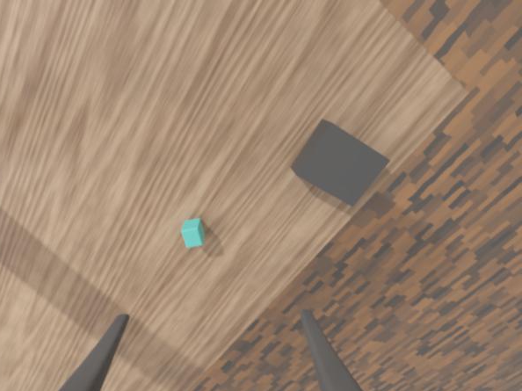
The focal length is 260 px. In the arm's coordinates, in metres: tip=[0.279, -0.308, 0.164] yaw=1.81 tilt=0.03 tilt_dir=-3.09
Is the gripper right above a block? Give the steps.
Block: pixel (192, 233)
Spot straight below the gripper: (224, 177)
Offset right in the picture ≈ -0.041 m
Offset up in the picture ≈ -0.063 m
Picture right, in the arm's axes = (cos(yaw), sin(yaw)) = (cos(1.81), sin(1.81)) = (-0.237, 0.972)
Picture up, in the arm's axes = (-sin(yaw), cos(yaw)) = (-0.972, -0.237)
Move = offset right × picture right + offset up × picture up = -0.041 × (-0.237, 0.972) + (-0.063) × (-0.972, -0.237) = (0.071, -0.025) m
Target = tip + move = (0.279, -0.308) + (0.071, -0.025) = (0.350, -0.333) m
Length of the move = √(0.071² + (-0.025)²) = 0.075 m
Lined up (within 0.02 m)? 0.075 ≥ 0.02, so no
